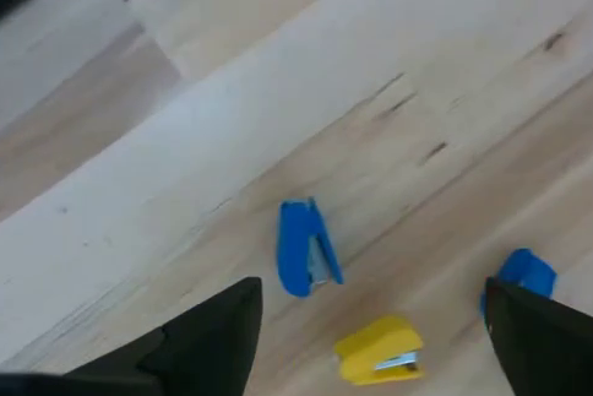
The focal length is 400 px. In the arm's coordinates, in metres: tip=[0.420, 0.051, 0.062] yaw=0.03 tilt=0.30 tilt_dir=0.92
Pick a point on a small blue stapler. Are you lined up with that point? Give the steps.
Small blue stapler: pixel (308, 262)
Spot straight below the gripper: (338, 255)
Gap right in the picture: about -0.013 m
Gap up in the picture: about -0.003 m
Picture right, in the arm's axes = (cos(yaw), sin(yaw)) = (cos(0.03), sin(0.03)) = (1.000, 0.030)
Picture up, in the arm's axes = (-sin(yaw), cos(yaw)) = (-0.030, 1.000)
Move = gap right * picture right + gap up * picture up = -0.013 * (1.000, 0.030) + (-0.003) * (-0.030, 1.000) = (-0.013, -0.003) m
Target = tip + move = (0.420, 0.051) + (-0.013, -0.003) = (0.407, 0.048) m
Length of the move = sqrt((-0.013)^2 + (-0.003)^2) = 0.013 m
Lined up (within 0.02 m)? 0.013 < 0.02, so yes
